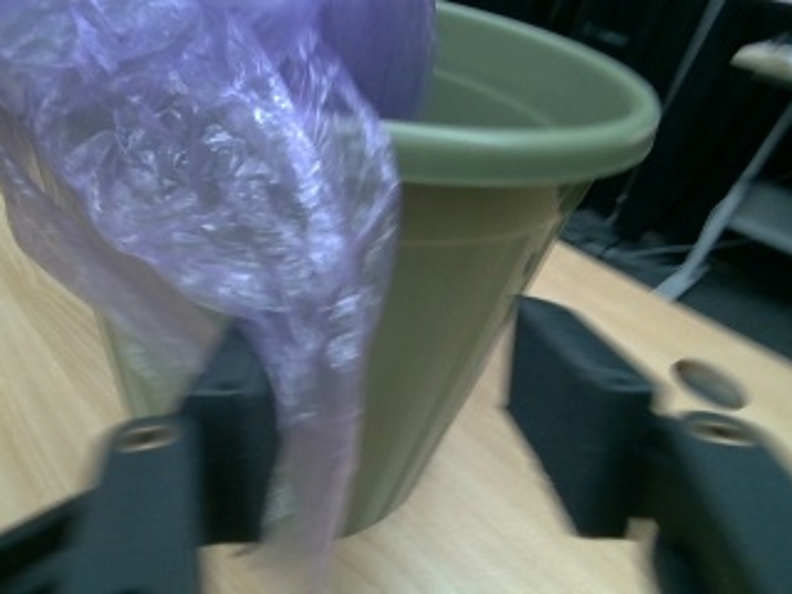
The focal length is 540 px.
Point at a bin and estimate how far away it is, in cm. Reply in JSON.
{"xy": [540, 115], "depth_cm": 22.9}
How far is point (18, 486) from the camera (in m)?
0.240
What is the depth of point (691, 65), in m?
1.730
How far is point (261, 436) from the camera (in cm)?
7.0
